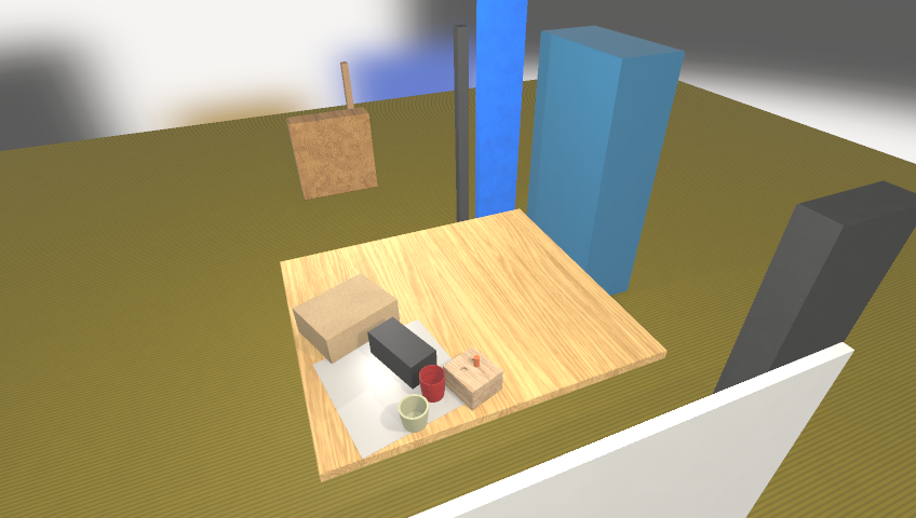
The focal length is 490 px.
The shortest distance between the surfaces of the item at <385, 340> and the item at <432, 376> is 1.3 centimetres.
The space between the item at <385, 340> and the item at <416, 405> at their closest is 5.5 centimetres.
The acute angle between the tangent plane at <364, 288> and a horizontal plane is 0°.
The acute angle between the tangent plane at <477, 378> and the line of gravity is 90°.
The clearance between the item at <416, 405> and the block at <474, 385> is 7.9 centimetres.
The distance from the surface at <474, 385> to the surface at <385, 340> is 24.1 centimetres.
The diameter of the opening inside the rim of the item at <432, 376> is 5.4 centimetres.
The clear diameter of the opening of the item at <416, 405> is 5.4 centimetres.
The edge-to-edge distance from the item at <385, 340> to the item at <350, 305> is 3.6 centimetres.
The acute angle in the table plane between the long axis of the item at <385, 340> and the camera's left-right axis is 46°.
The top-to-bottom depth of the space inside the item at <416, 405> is 4.5 centimetres.
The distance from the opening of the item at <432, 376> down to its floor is 5.9 centimetres.
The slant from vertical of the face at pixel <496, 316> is 90°.
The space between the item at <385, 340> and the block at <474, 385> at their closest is 3.7 centimetres.
